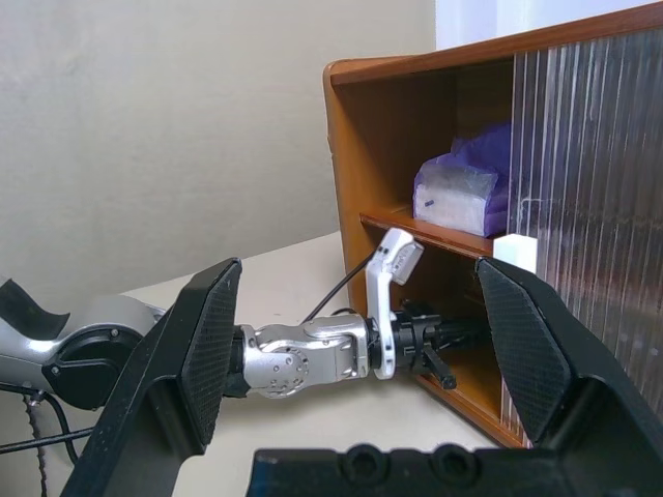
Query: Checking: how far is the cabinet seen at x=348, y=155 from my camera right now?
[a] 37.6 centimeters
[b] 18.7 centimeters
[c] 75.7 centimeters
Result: [a]
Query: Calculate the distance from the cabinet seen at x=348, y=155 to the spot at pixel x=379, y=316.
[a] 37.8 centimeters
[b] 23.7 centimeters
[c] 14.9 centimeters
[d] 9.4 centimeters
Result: [c]
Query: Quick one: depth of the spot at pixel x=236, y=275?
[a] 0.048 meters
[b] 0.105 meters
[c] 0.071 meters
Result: [b]
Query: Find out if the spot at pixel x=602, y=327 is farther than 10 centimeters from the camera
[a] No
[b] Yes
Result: [b]
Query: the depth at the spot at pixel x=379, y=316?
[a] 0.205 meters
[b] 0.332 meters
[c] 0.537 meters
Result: [b]
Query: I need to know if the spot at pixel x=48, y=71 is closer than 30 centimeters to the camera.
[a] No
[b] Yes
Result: [a]
